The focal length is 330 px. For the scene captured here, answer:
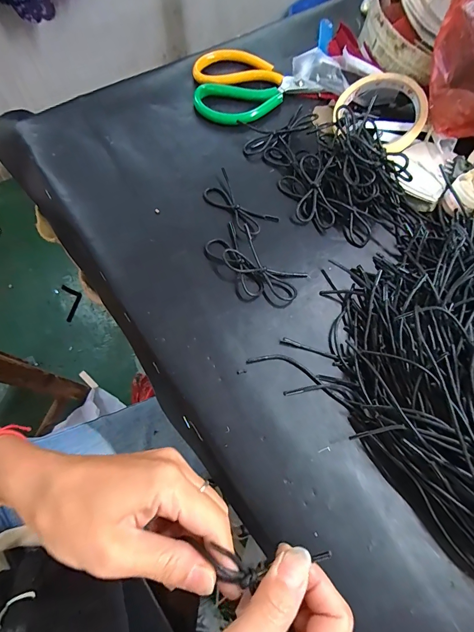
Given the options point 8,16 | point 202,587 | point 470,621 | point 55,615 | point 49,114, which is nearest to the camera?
point 202,587

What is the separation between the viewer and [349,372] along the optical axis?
0.950 ft

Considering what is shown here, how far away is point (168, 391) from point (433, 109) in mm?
381

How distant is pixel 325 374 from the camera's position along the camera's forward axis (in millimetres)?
287

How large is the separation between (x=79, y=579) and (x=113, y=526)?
18.0 cm

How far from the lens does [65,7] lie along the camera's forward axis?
84.5 centimetres

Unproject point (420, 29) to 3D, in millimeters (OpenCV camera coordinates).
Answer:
(190, -297, 346)

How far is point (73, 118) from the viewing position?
349 mm

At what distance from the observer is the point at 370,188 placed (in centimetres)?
31.7

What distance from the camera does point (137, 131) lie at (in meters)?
0.360

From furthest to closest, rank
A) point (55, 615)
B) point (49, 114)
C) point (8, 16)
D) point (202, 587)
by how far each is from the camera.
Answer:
point (8, 16) → point (49, 114) → point (55, 615) → point (202, 587)

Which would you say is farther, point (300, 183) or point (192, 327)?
point (300, 183)

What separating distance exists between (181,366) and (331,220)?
20.0 cm

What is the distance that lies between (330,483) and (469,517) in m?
0.092

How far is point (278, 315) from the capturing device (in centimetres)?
30.1

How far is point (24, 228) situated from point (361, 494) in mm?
1289

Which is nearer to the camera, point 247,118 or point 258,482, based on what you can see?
point 258,482

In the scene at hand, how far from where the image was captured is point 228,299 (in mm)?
299

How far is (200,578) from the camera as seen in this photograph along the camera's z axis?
17.8 centimetres

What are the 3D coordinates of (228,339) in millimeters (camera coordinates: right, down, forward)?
(-8, 20, 289)

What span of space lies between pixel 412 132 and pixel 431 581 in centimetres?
39.9

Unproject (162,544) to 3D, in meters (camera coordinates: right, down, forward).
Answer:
(-0.040, 0.123, 0.180)

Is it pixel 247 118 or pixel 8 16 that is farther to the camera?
pixel 8 16
